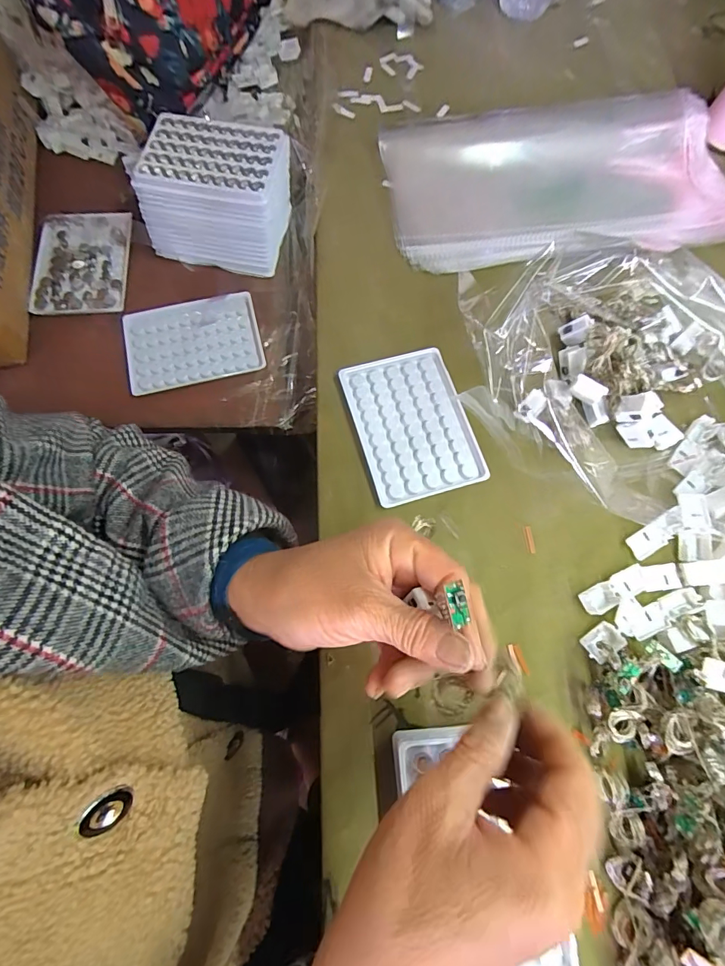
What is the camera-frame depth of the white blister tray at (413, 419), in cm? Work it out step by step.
Edges: (391, 357), (437, 494)
Physical span across the line of sight ≈ 12.4 cm
Apparent span = √((437 - 391)² + (494 - 357)²) = 145 px
Focal length ≈ 440 px
Depth = focal length · physical span / apparent span = 440 · 12.4 / 145 = 37.6 cm
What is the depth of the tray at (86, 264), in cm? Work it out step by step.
Edges: (34, 264), (128, 264)
Physical span across the line of sight ≈ 10.0 cm
Apparent span = 128 - 34 = 94 px
Depth = focal length · physical span / apparent span = 440 · 10.0 / 94 = 46.8 cm
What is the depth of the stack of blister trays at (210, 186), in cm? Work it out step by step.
Edges: (207, 118), (207, 266)
Physical span across the line of sight ≈ 15.0 cm
Apparent span = 266 - 118 = 148 px
Depth = focal length · physical span / apparent span = 440 · 15.0 / 148 = 44.6 cm
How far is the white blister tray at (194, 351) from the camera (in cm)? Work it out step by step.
Edges: (125, 357), (258, 329)
Physical span across the line of sight ≈ 13.6 cm
Apparent span = √((258 - 125)² + (357 - 329)²) = 136 px
Depth = focal length · physical span / apparent span = 440 · 13.6 / 136 = 44.0 cm
